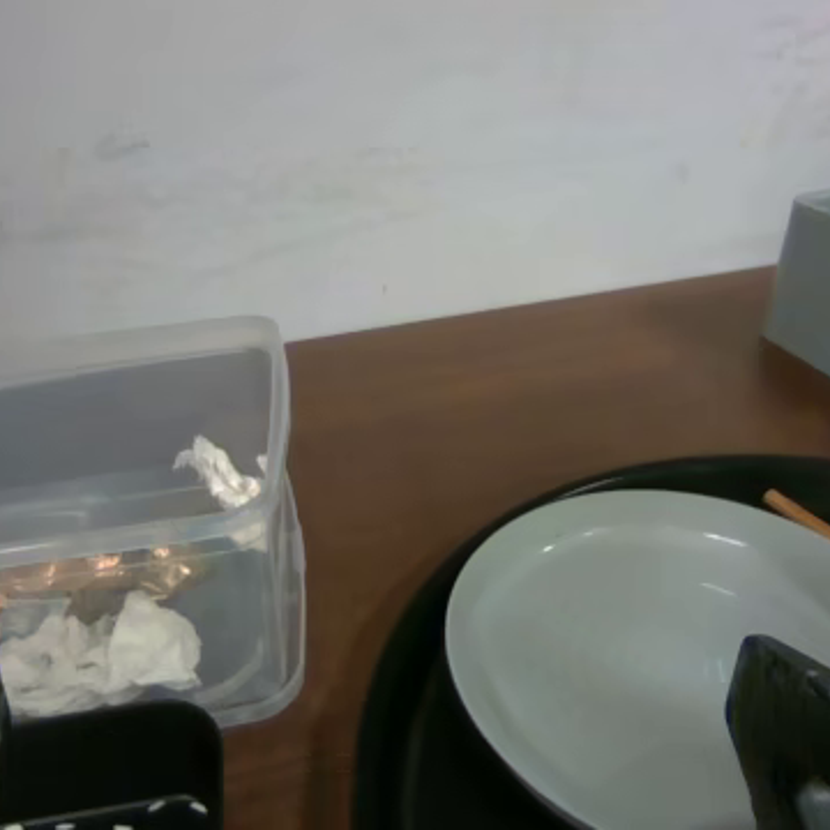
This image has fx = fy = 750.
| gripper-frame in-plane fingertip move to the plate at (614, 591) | 111 mm to the right, 149 mm down |
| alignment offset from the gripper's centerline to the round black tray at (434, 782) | 23 mm to the right, 164 mm down |
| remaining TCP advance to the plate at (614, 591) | 201 mm |
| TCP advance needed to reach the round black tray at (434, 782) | 112 mm |
